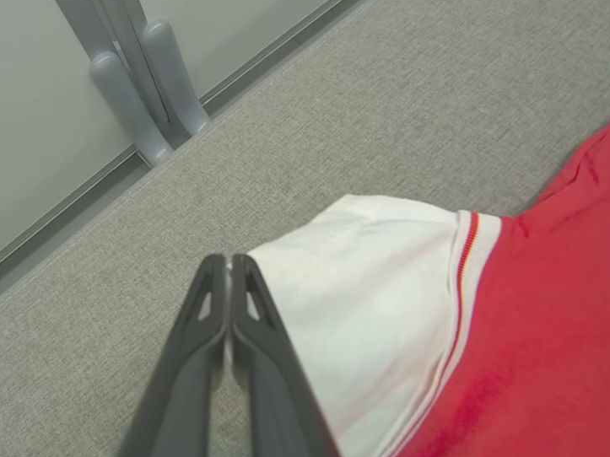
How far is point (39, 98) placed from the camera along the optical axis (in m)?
0.401

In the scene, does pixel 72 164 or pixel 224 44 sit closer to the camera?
pixel 72 164

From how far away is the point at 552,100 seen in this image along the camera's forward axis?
0.267 meters

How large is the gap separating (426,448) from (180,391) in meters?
0.136

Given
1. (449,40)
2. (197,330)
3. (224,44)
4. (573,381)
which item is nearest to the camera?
(197,330)

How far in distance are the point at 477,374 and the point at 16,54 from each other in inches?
17.67

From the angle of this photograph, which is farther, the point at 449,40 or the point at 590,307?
the point at 449,40

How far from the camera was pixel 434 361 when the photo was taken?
0.179 meters

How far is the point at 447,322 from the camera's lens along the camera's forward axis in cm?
18.5

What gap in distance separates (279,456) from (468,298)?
154mm

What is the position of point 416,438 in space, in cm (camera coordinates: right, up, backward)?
(4.3, -8.2, -16.9)

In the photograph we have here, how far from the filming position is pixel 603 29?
0.294 meters

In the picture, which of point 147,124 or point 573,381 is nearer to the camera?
point 573,381

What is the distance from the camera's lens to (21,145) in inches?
16.60

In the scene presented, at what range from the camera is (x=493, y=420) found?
0.567ft

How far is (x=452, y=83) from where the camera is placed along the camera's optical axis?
0.896 ft

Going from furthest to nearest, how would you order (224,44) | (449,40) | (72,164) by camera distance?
1. (224,44)
2. (72,164)
3. (449,40)

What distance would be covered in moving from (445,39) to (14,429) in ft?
1.121

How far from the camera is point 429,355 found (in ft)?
0.582

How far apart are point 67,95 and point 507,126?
426 mm

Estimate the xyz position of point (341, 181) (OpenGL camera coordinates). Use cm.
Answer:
(1.9, 2.6, -24.0)

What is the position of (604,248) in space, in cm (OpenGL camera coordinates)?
(13.4, -0.9, -21.5)

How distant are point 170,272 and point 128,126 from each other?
373 millimetres
